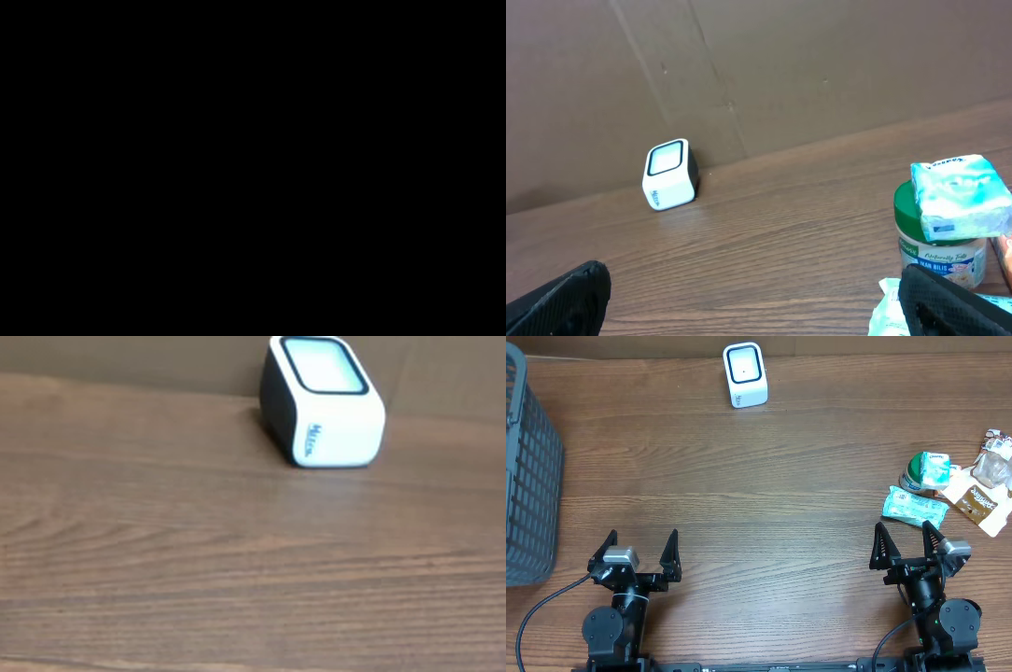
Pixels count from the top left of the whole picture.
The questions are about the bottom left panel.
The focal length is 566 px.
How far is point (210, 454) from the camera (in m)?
0.510
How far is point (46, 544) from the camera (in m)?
0.373
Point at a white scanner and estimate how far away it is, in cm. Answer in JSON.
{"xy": [323, 401], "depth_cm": 49.4}
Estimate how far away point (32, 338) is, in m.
0.608
